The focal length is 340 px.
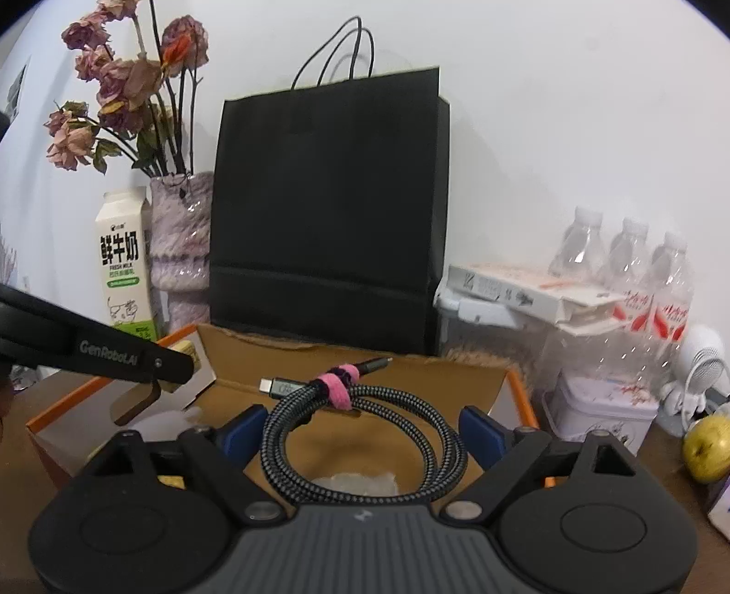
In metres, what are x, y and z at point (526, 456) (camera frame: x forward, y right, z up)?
(0.071, 0.040, -0.038)

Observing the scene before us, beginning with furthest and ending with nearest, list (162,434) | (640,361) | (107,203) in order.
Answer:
(107,203) > (640,361) > (162,434)

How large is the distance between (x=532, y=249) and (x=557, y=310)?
6.25 inches

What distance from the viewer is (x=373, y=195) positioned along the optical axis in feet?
0.936

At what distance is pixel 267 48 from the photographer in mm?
391

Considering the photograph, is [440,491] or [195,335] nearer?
[440,491]

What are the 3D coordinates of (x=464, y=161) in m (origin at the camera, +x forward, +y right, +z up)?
(0.356, 0.112, 0.156)

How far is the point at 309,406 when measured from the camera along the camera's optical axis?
0.458 feet

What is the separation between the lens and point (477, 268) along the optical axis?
31.0cm

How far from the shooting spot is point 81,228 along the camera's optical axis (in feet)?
2.094

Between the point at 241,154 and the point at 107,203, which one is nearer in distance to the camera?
the point at 241,154

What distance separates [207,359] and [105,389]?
0.137m

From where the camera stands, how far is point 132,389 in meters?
0.241

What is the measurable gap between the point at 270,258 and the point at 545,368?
30.0cm

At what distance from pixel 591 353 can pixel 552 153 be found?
22.3 centimetres

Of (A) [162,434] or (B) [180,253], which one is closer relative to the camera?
(A) [162,434]

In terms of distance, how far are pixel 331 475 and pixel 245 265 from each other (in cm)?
23.0

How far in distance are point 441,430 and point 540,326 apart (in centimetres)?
17.1

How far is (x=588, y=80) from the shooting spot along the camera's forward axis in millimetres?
276

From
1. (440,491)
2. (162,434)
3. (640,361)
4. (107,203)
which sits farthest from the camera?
(107,203)

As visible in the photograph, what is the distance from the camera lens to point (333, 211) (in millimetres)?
304

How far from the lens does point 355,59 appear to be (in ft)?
1.188

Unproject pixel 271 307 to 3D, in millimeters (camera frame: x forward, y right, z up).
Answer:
(347, -97, -10)
